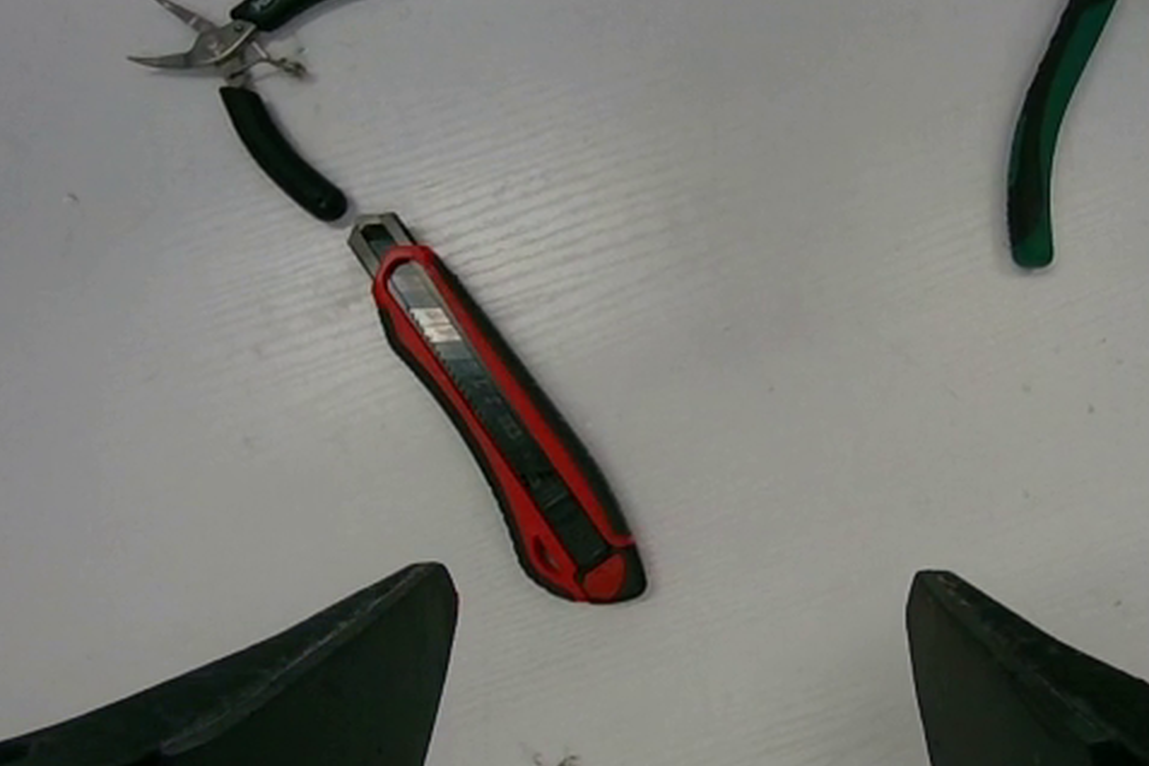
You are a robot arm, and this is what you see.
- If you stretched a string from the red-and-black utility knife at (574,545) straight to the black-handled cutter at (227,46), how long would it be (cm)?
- Somewhere around 21.1 cm.
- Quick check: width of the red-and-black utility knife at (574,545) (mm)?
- It's about 30 mm across.
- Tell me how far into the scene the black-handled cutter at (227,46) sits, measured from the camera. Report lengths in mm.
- It's roughly 323 mm from the lens.
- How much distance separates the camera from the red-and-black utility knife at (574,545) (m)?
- 0.322 m from the camera.
